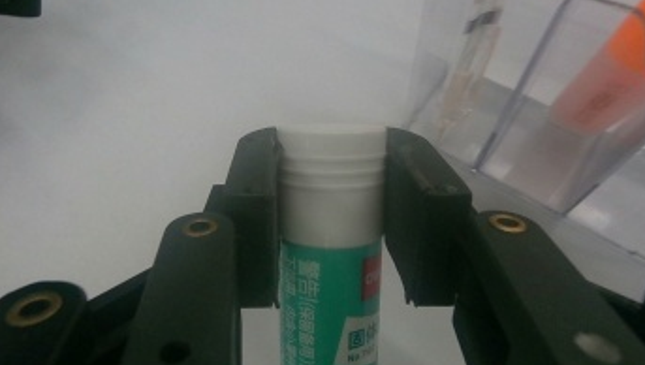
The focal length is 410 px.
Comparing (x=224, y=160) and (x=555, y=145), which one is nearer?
(x=555, y=145)

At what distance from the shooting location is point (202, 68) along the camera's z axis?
244 millimetres

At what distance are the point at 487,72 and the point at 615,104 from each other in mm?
40

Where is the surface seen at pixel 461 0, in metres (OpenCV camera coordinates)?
(0.045, -0.059, 0.133)

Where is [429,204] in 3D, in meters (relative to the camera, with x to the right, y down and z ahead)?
(0.020, 0.004, 0.077)

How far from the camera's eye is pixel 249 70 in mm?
242

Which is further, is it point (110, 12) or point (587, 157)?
point (110, 12)

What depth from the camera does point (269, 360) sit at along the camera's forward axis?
166 millimetres

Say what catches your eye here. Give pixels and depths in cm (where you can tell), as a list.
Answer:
- clear plastic organiser (563, 98)
- glue stick (330, 251): 9.4 cm
- orange marker (640, 44): 11.2 cm

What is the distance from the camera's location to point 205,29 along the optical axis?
0.860ft

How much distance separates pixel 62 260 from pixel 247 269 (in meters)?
0.15

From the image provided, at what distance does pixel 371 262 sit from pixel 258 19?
0.21 meters

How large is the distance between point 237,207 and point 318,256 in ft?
0.09

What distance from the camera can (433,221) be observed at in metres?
0.08

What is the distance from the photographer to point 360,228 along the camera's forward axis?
0.10 m

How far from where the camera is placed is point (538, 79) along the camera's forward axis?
0.14 meters

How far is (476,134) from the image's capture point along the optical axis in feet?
0.59

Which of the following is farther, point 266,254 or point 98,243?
point 98,243
